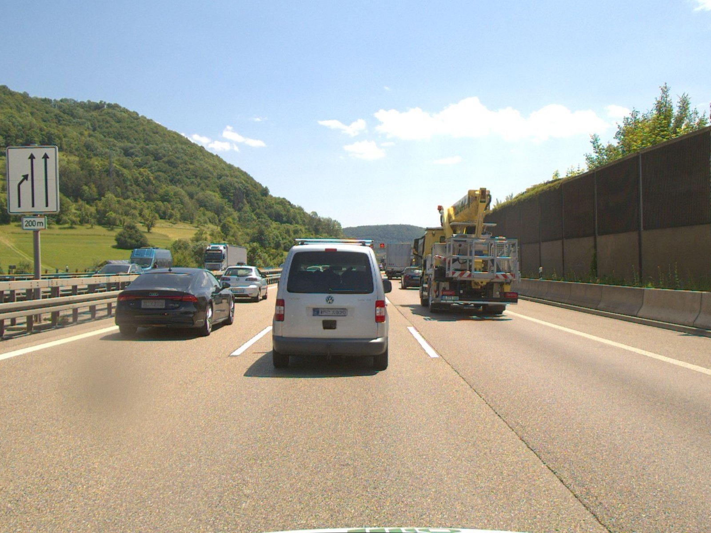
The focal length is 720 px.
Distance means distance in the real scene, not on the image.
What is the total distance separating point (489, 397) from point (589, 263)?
24.9 m

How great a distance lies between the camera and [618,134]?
34588 mm

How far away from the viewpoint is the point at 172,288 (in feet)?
47.4

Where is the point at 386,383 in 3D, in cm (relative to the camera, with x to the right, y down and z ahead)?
(42, 149, 957)

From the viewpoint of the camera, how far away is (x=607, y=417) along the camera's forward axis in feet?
23.7

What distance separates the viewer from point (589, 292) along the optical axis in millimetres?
26097

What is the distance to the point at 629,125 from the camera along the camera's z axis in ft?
111

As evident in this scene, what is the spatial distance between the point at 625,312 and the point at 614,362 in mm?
11607

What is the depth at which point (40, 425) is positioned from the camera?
6770 millimetres

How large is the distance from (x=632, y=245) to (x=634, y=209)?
1.30 metres

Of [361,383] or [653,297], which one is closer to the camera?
[361,383]

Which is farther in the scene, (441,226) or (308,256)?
(441,226)

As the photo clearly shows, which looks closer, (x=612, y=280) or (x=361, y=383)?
(x=361, y=383)

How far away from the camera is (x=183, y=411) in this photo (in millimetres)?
7638

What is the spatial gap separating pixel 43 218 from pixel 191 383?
420 inches

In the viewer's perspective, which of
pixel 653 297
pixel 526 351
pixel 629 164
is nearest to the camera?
pixel 526 351

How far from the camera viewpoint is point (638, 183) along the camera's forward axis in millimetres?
26230

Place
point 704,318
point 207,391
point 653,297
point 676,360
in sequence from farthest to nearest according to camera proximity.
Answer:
point 653,297 > point 704,318 > point 676,360 > point 207,391

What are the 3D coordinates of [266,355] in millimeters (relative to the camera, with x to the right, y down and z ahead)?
(-1525, 1443, 12302)

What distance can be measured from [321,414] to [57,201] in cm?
1303

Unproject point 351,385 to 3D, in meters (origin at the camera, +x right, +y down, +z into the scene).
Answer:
(-0.05, 1.48, 9.32)

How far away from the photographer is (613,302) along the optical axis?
23641mm

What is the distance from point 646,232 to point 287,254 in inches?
765
